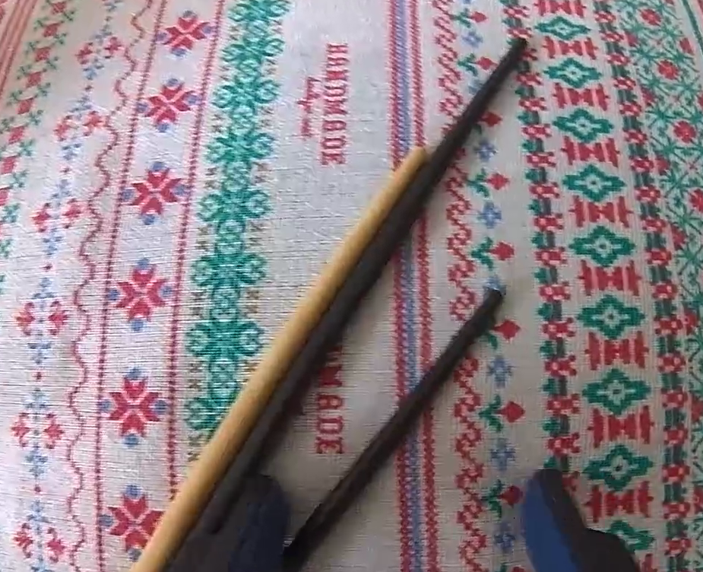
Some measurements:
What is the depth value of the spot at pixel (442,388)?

approx. 12.3 centimetres

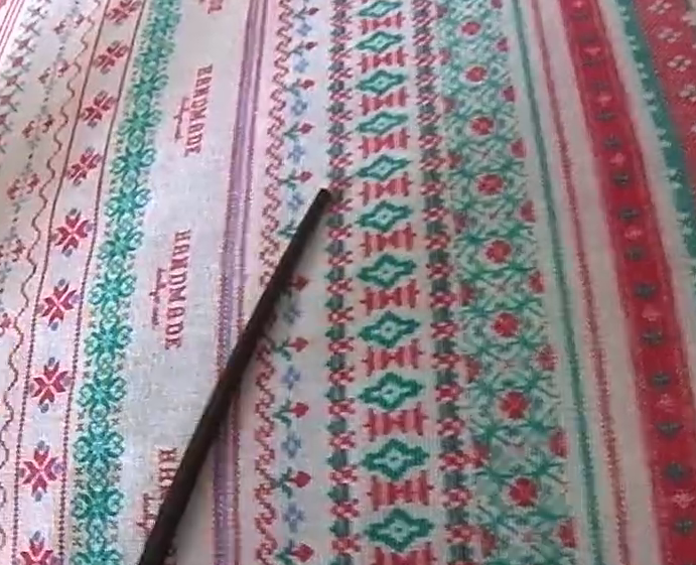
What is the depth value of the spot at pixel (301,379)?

approx. 20.3 centimetres

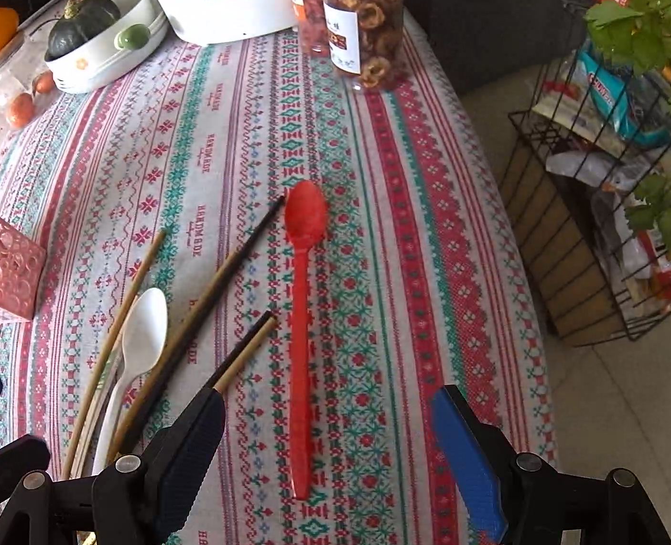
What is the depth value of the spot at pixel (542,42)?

approx. 61.1 centimetres

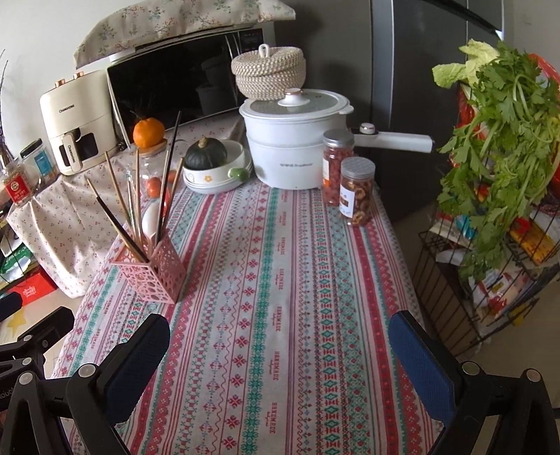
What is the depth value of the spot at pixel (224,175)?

approx. 55.3 centimetres

